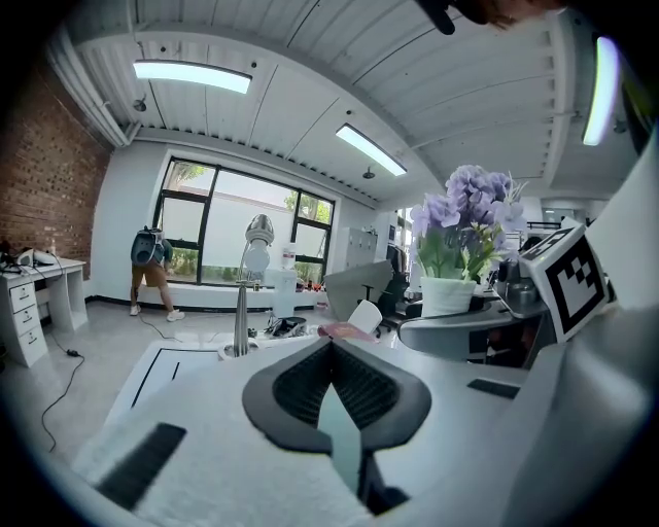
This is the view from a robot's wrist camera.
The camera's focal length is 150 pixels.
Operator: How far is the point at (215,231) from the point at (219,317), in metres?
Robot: 1.48
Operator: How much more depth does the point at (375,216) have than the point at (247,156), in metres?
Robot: 1.89
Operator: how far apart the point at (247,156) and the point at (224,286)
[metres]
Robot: 2.35
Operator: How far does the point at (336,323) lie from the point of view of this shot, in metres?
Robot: 0.69
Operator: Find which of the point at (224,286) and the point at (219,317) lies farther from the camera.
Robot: point at (224,286)
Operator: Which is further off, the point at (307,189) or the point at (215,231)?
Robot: point at (307,189)
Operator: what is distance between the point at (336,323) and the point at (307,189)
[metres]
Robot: 3.20
